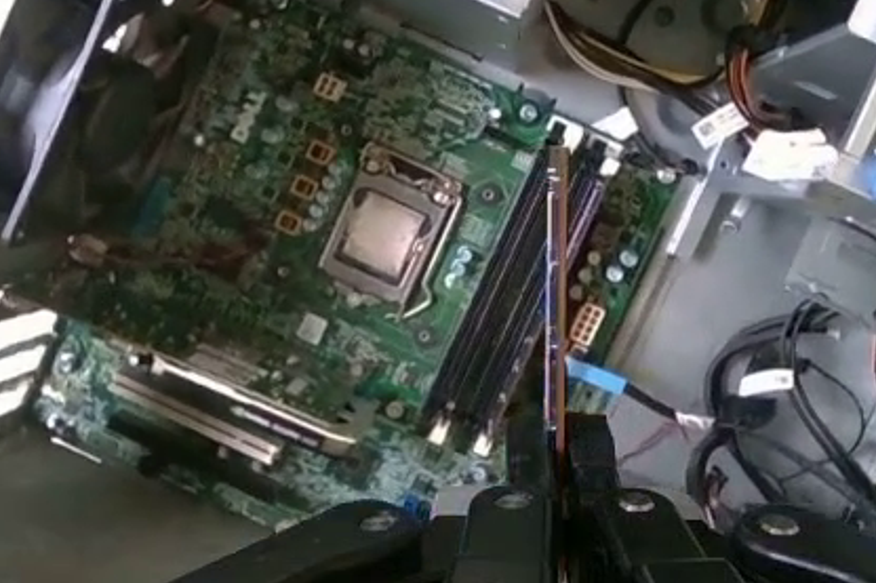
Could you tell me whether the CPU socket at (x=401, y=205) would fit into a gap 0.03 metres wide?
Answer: nope
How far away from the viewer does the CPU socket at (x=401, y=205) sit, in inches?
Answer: 16 inches
